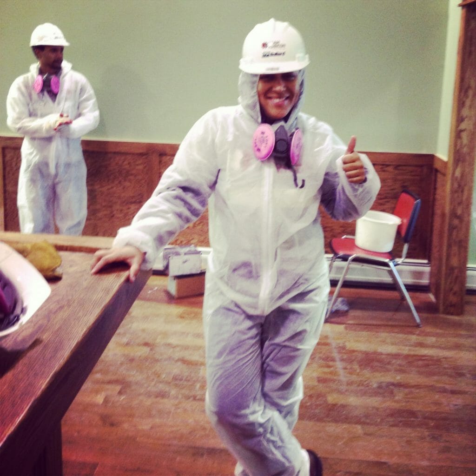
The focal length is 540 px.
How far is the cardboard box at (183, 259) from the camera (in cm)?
362.9
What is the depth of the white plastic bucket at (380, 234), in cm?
328.5
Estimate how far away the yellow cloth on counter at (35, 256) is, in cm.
111.3
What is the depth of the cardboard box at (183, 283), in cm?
367.4
